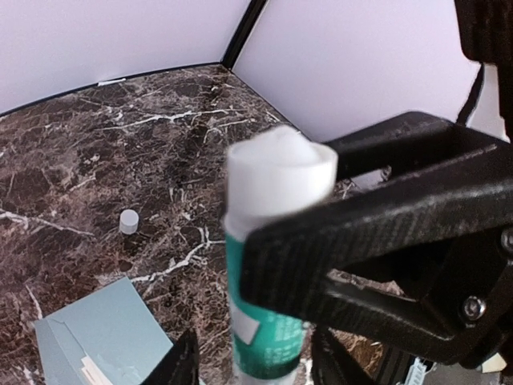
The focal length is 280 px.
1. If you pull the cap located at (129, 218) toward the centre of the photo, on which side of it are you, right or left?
right
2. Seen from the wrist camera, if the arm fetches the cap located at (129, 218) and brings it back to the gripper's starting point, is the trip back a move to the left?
no
